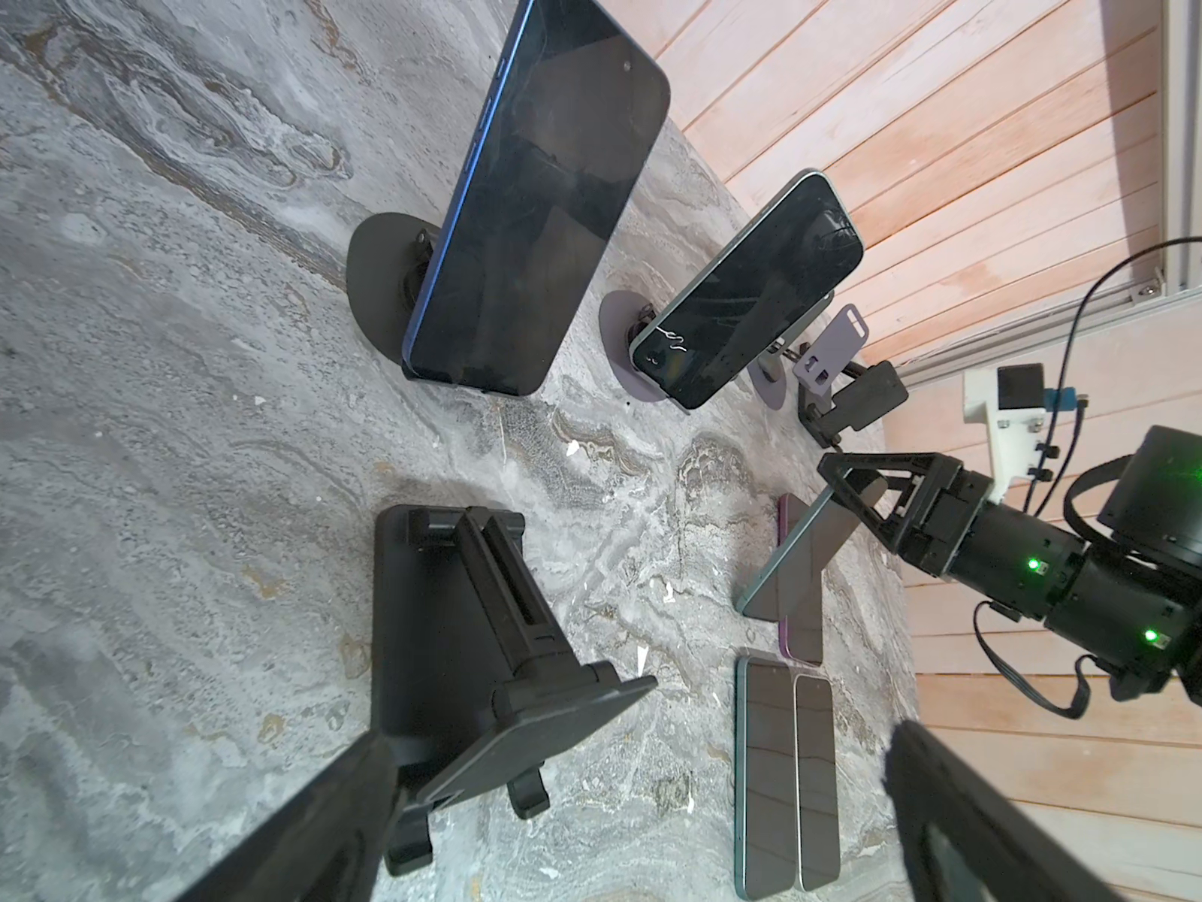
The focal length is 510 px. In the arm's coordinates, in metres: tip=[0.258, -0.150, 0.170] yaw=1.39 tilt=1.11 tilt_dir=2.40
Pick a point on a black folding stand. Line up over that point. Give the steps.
Black folding stand: pixel (448, 625)
Going straight down, the gripper lands at: (347, 716)
Offset right in the picture: about 0.033 m
Offset up in the picture: about 0.033 m
Picture right, in the arm's axes = (cos(yaw), sin(yaw)) = (cos(1.39), sin(1.39)) = (0.180, 0.984)
Picture up, in the arm's axes = (-sin(yaw), cos(yaw)) = (-0.984, 0.180)
Move = offset right * picture right + offset up * picture up = 0.033 * (0.180, 0.984) + 0.033 * (-0.984, 0.180) = (-0.027, 0.038) m
Goal = tip + move = (0.258, -0.150) + (-0.027, 0.038) = (0.231, -0.112) m
Length of the move = sqrt((-0.027)^2 + 0.038^2) = 0.047 m
Already lined up (within 0.02 m)? 0.047 >= 0.02, so no
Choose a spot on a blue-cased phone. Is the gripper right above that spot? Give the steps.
Blue-cased phone: pixel (534, 196)
Going straight down, the gripper lands at: (347, 716)
Offset right in the picture: about 0.000 m
Offset up in the picture: about 0.174 m
Picture right, in the arm's axes = (cos(yaw), sin(yaw)) = (cos(1.39), sin(1.39)) = (0.180, 0.984)
Picture up, in the arm's axes = (-sin(yaw), cos(yaw)) = (-0.984, 0.180)
Move = offset right * picture right + offset up * picture up = 0.000 * (0.180, 0.984) + 0.174 * (-0.984, 0.180) = (-0.171, 0.031) m
Goal = tip + move = (0.258, -0.150) + (-0.171, 0.031) = (0.087, -0.119) m
Length of the move = sqrt((-0.171)^2 + 0.031^2) = 0.174 m
Lined up (within 0.02 m)? 0.174 >= 0.02, so no
